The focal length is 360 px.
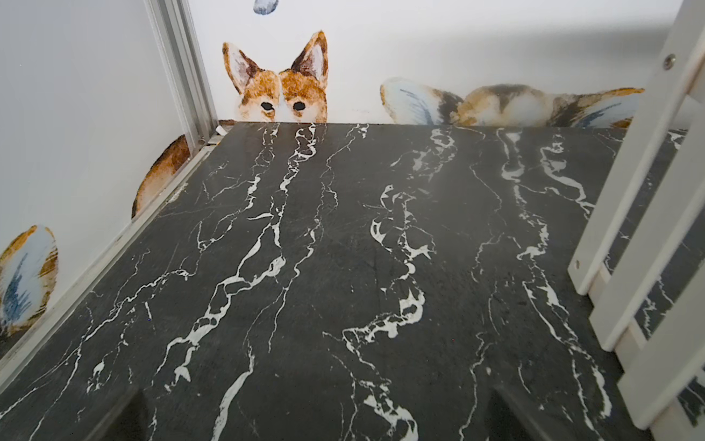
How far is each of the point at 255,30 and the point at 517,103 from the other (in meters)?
0.332

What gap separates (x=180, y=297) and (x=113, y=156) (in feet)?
0.681

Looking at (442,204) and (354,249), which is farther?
(442,204)

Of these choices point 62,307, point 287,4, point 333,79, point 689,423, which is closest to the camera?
point 689,423

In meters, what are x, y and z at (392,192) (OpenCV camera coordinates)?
(0.036, -0.026, 0.350)

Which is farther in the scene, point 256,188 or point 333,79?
point 333,79

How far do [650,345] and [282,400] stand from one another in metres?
0.186

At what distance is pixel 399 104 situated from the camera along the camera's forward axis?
0.466 metres

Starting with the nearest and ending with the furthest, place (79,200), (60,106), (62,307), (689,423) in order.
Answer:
(689,423) → (62,307) → (60,106) → (79,200)

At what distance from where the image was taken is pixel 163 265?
0.943 ft

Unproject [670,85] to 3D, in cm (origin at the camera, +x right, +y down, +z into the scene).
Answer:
(14.5, -5.9, 17.8)

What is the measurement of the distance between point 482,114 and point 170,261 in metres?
0.386

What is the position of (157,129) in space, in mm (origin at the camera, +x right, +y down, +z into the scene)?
(-250, -109, 434)

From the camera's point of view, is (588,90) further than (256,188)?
Yes

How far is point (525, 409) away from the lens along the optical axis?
87 mm

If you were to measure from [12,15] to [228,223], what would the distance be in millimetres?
229

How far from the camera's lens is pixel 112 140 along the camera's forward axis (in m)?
0.366

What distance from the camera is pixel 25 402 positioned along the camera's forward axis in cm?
20.5

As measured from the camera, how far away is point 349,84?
0.460 metres

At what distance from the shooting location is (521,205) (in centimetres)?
33.0

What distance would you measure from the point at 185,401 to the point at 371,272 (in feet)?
0.477

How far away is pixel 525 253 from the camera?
11.27 inches

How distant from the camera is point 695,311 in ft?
0.532
